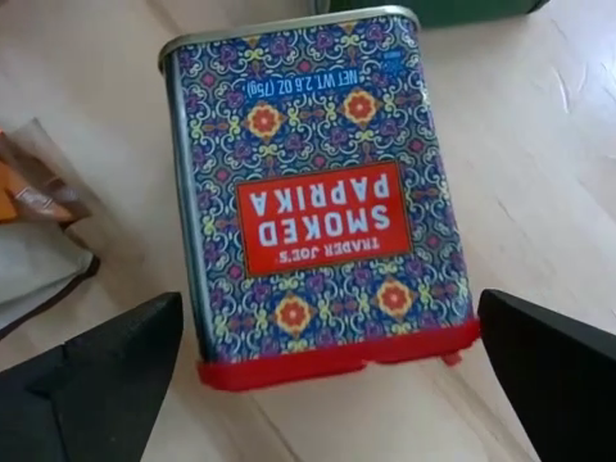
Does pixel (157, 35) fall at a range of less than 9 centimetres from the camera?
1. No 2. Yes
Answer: 1. No
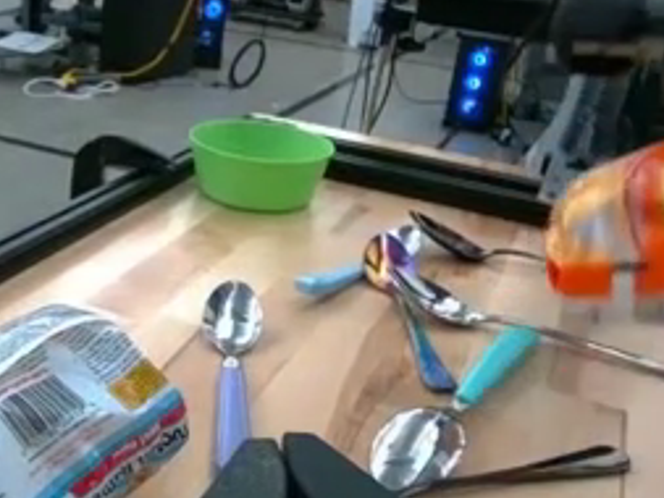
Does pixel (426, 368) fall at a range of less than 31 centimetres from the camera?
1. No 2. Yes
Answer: 1. No
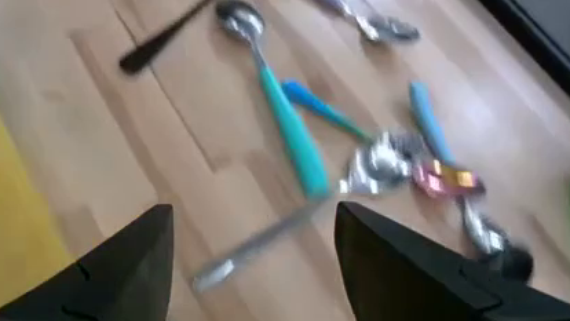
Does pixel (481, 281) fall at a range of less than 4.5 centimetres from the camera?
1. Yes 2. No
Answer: 2. No
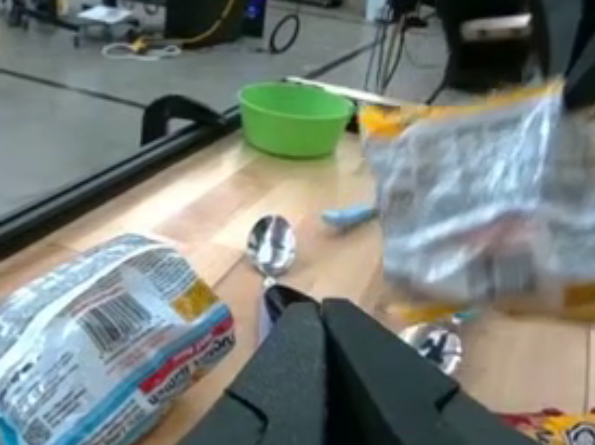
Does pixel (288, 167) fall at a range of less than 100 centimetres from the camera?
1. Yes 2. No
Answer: 1. Yes
